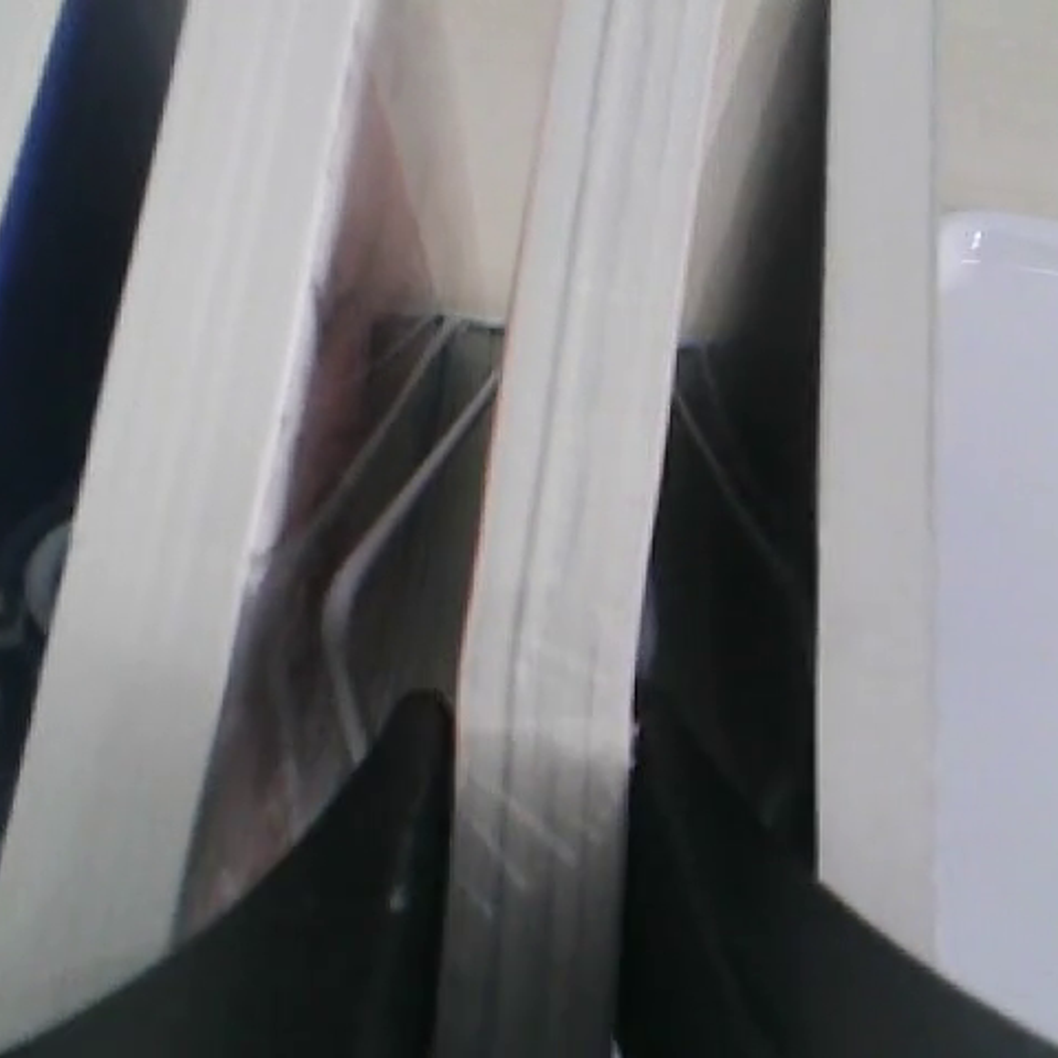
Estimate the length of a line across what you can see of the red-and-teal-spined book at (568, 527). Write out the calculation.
Real size ~ 1.5 cm
Edge pixels: (484, 519), (648, 536)
Size in pixels = sqrt((648 - 484)**2 + (536 - 519)**2) = 165 px
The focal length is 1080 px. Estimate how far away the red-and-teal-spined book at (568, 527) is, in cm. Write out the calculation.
Depth = focal length * real size / size in pixels = 1080 * 1.5 / 165 = 9.8 cm
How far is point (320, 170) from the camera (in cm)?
10.7
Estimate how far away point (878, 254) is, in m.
0.102
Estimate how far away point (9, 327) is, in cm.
11.7
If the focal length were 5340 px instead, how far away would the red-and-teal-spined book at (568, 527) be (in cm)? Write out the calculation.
Depth = focal length * real size / size in pixels = 5340 * 1.5 / 165 = 48.5 cm
